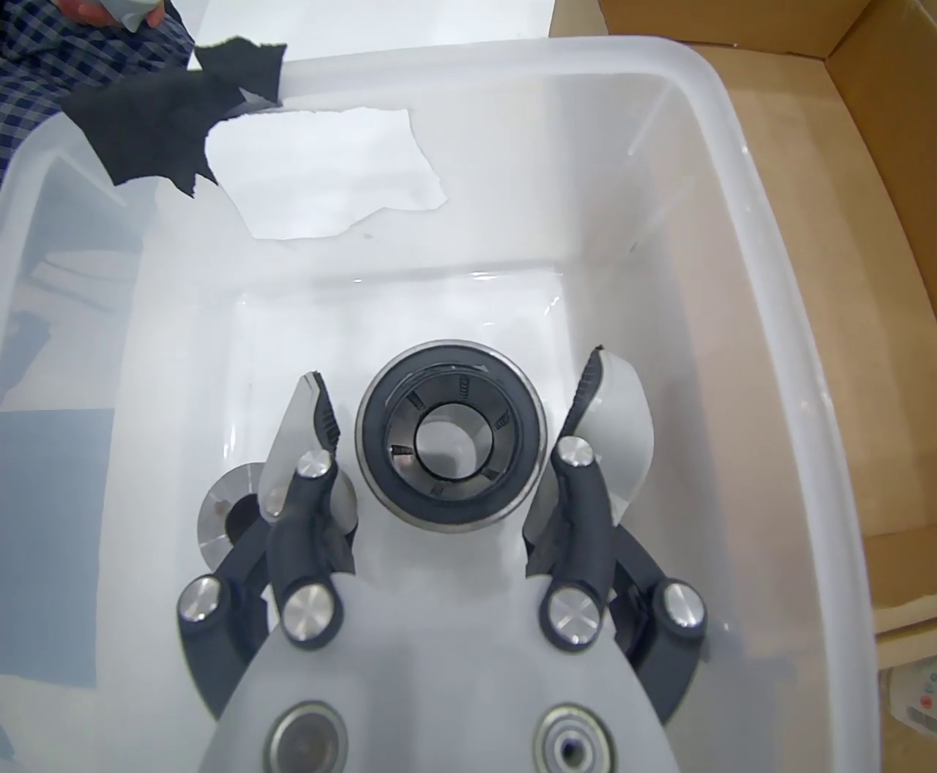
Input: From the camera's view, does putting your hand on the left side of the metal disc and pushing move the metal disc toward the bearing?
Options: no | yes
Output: yes
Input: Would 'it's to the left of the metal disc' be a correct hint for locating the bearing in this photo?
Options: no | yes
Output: no
